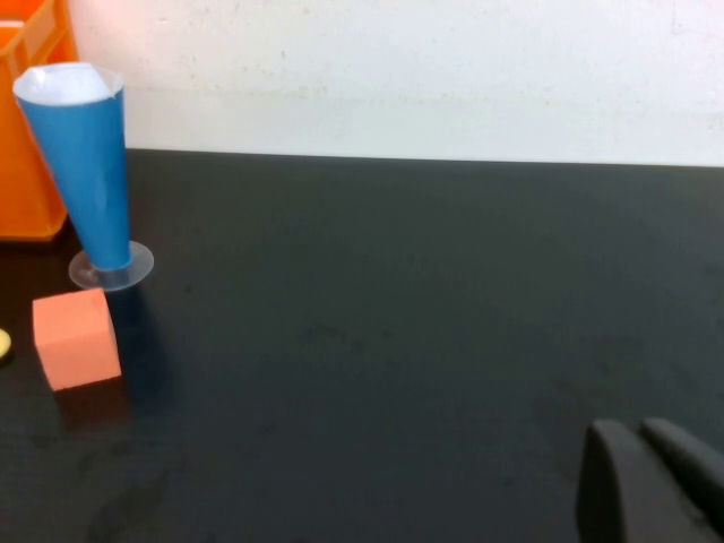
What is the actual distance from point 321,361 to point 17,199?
9.44 inches

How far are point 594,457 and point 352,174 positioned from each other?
484 mm

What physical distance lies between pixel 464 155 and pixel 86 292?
1.169 ft

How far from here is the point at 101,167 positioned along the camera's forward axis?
0.40 m

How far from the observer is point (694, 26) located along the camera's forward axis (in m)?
0.54

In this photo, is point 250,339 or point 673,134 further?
point 673,134

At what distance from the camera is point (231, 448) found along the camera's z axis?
35.4cm

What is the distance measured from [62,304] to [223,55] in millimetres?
267

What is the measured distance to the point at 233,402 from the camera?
378mm

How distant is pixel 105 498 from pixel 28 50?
28.9cm

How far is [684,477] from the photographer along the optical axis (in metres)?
0.09

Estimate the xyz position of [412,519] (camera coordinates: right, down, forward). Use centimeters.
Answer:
(2.5, 11.2, 32.9)

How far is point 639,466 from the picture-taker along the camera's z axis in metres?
0.10

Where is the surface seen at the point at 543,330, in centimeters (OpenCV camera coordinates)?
(11.7, 2.8, 43.7)

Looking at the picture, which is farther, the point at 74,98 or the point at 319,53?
the point at 319,53

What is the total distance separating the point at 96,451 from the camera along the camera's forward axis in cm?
34.8

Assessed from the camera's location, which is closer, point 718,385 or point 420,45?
point 718,385

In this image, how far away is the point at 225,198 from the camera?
0.54 m

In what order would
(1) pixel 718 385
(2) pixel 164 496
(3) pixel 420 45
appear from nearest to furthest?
1. (2) pixel 164 496
2. (1) pixel 718 385
3. (3) pixel 420 45

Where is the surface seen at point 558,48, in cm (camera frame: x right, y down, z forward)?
(15.8, -19.0, 55.2)

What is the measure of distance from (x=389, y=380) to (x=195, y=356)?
0.12 metres

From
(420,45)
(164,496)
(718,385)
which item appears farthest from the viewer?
(420,45)

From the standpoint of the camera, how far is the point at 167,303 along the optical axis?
1.435 feet
